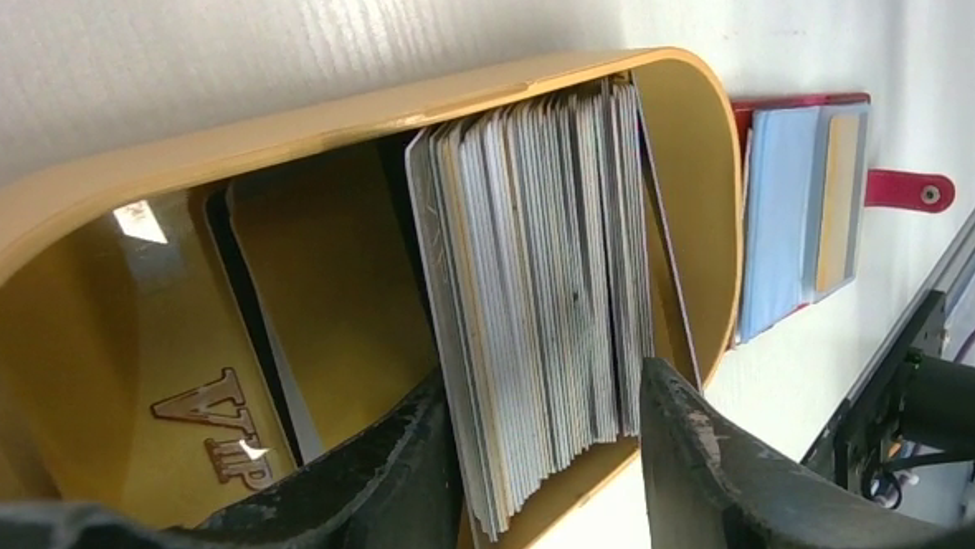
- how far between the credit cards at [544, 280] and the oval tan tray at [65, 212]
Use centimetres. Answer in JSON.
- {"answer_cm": 8}
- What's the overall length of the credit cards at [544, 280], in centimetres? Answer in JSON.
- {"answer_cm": 8}
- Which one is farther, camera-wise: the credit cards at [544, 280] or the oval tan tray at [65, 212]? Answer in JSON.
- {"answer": "credit cards"}
